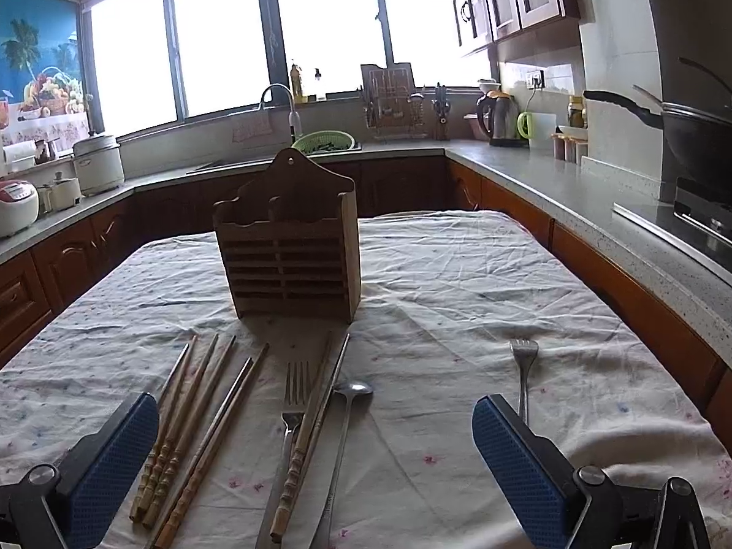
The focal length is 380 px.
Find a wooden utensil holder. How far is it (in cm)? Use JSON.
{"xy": [290, 231], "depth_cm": 38.5}
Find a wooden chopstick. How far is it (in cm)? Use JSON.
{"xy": [198, 411], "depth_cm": 30.0}
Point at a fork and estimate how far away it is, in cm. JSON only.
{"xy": [297, 375], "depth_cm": 33.9}
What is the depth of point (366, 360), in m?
0.347
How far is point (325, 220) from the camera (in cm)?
37.2
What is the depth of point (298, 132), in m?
1.873
